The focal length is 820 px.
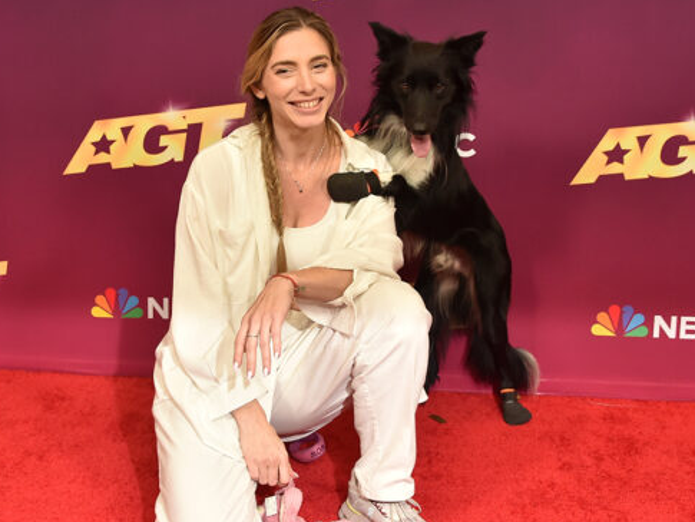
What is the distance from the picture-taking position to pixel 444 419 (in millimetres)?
2322

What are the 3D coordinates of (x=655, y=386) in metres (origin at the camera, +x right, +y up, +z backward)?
(0.91, -0.37, -2.46)

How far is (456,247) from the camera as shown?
2.28 m

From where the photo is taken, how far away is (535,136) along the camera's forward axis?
7.62 feet

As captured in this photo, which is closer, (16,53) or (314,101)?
(314,101)

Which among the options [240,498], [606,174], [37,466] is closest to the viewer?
[240,498]

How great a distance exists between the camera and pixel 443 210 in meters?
2.22

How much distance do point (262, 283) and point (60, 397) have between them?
1.00 meters

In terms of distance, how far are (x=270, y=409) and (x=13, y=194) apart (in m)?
1.30

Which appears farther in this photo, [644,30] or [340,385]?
[644,30]

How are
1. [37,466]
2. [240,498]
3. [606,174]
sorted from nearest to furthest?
[240,498] < [37,466] < [606,174]

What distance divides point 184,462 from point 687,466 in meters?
1.25

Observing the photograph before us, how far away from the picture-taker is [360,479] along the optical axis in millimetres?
1688

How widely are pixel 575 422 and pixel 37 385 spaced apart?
1608 millimetres

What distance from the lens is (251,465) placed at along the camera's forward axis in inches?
62.9

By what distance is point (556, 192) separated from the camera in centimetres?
236

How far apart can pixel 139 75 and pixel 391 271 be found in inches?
42.3

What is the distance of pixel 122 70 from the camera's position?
7.79 feet

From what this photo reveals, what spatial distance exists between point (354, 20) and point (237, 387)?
1.16 m

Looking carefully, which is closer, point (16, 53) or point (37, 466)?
point (37, 466)

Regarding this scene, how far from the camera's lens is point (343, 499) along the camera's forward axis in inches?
73.7

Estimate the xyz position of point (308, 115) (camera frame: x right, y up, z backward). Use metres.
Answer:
(-0.08, 0.30, -1.69)

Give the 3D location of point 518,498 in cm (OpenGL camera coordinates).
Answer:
(39, -54, -188)
